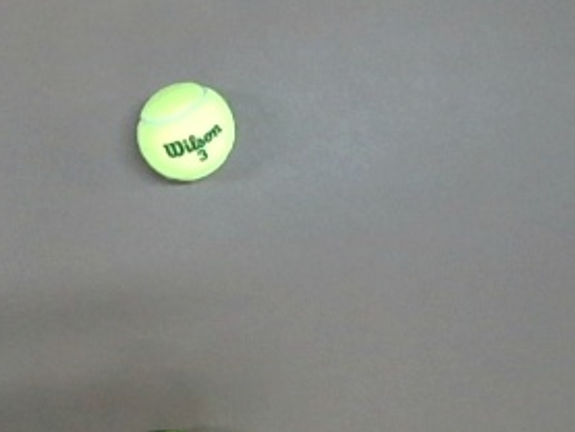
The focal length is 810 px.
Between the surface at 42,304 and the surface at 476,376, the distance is 12.9 in.
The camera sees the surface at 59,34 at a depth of 22.6 in.
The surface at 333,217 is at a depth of 23.7 in.
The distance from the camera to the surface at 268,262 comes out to 23.5 in.
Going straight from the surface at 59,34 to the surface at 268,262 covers 9.0 in.
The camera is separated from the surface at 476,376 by 24.3 in.
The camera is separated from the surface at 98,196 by 22.9 in.
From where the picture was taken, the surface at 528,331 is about 24.5 in away.
